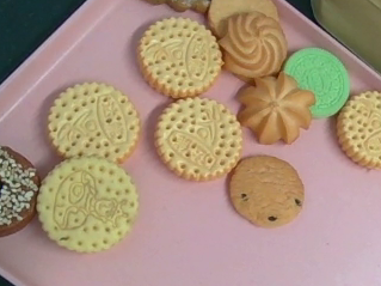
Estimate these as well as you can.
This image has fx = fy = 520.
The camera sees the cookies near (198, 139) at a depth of 287 mm.
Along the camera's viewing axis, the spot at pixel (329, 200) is 297 mm out.
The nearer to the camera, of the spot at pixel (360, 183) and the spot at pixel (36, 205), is the spot at pixel (36, 205).
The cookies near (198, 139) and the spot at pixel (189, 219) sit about 44 mm from each other.
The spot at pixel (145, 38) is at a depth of 302 mm.
